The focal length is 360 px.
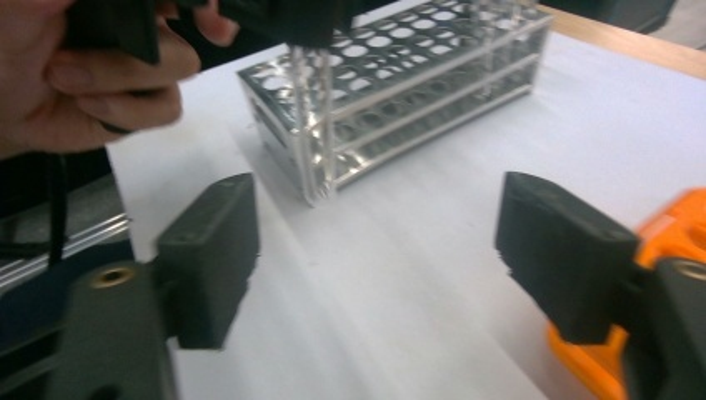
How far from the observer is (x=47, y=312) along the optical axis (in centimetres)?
29.0

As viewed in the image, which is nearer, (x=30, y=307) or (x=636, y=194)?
(x=636, y=194)

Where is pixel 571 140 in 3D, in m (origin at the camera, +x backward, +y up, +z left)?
(-0.297, 0.049, -0.181)

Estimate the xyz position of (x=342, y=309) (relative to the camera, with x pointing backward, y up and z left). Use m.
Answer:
(-0.219, -0.066, 0.006)

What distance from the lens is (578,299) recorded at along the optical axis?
0.073 meters

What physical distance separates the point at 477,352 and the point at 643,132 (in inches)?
9.54

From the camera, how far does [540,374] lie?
184 mm

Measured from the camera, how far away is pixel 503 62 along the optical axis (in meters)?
0.304

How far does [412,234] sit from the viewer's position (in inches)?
9.89

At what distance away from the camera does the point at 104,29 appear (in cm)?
15.9

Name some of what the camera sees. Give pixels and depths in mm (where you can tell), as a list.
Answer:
- held tube (307, 125): 230 mm
- metal rack (400, 92)

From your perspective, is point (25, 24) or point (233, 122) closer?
point (25, 24)

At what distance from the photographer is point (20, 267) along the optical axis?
108.4 centimetres

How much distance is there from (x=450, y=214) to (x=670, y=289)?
20.0cm

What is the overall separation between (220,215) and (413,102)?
0.228 m

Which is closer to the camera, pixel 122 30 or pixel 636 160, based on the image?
pixel 122 30

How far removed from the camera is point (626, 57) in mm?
373

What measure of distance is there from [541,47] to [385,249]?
0.229 m
